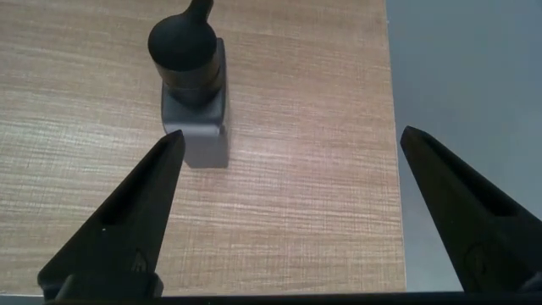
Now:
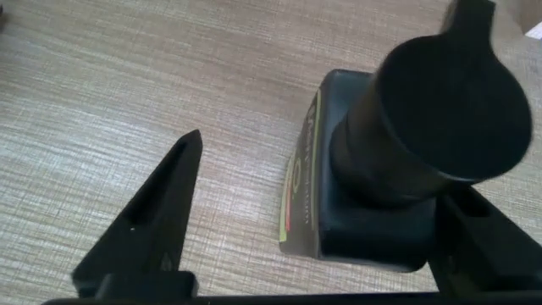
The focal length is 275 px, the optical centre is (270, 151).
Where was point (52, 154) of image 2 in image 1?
[14, 127]
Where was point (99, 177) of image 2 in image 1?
[54, 138]
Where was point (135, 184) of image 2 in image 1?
[82, 139]
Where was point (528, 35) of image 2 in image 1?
out of view
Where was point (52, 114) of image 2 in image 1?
[8, 98]
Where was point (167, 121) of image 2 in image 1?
[99, 92]
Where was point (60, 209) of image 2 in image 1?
[29, 163]
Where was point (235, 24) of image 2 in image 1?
[144, 12]
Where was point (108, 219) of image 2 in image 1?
[66, 165]
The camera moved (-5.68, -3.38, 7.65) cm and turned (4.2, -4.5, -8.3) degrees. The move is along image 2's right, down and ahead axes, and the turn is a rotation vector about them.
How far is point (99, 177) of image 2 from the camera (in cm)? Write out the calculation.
Match in image 1: (54, 138)
Lens distortion: small
With the camera's turn undone = (54, 138) rotated by (-4.2, 4.5, 8.3) degrees = (90, 131)
Shift in y = 131 - 177 = -46 px
Pixels from centre = 131 - 151 = -20 px
Depth = (focal length * move down - pixels from centre * move ahead) / shift = (275 * (-3.38) - (-20) * 7.65) / (-46) = (-929.5 - (-153)) / (-46) = -776.5 / (-46) = 16.9 cm
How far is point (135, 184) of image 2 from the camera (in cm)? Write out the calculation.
Match in image 1: (82, 139)
Lens distortion: small
With the camera's turn undone = (82, 139) rotated by (-4.2, 4.5, 8.3) degrees = (115, 135)
Shift in y = 135 - 184 = -49 px
Pixels from centre = 135 - 151 = -16 px
Depth = (focal length * move down - pixels from centre * move ahead) / shift = (275 * (-3.38) - (-16) * 7.65) / (-49) = (-929.5 - (-122.4)) / (-49) = -807.1 / (-49) = 16.5 cm
